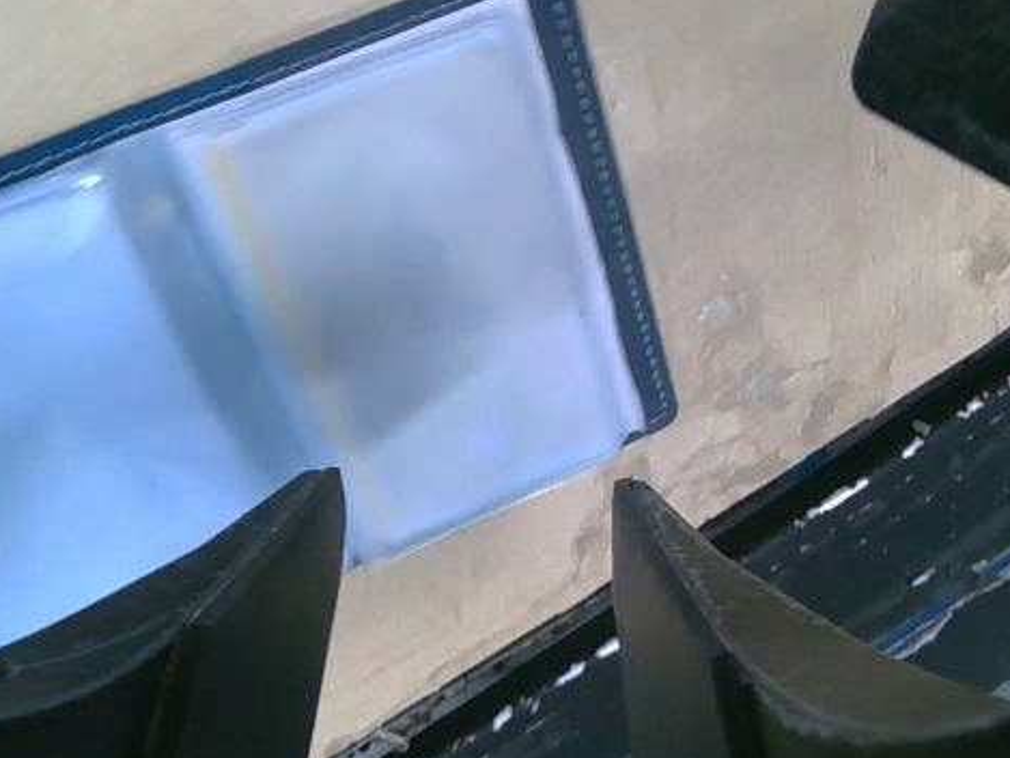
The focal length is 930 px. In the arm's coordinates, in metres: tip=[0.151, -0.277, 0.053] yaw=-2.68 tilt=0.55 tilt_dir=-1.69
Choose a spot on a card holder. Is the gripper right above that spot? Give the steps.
Card holder: at (291, 276)
Where the gripper would land: (415, 390)
Gap right in the image ≈ -0.022 m
Gap up in the image ≈ 0.027 m
Image right, in the arm's axes = (cos(yaw), sin(yaw)) = (cos(-2.68), sin(-2.68)) = (-0.895, -0.445)
Image up, in the arm's axes = (-sin(yaw), cos(yaw)) = (0.445, -0.895)
Move = gap right · image right + gap up · image up = -0.022 · (-0.895, -0.445) + 0.027 · (0.445, -0.895) = (0.032, -0.014) m
Target = tip + move = (0.151, -0.277) + (0.032, -0.014) = (0.183, -0.291) m
Length of the move = √(0.032² + (-0.014)²) = 0.035 m
Lined up (within 0.02 m)? 0.035 ≥ 0.02, so no
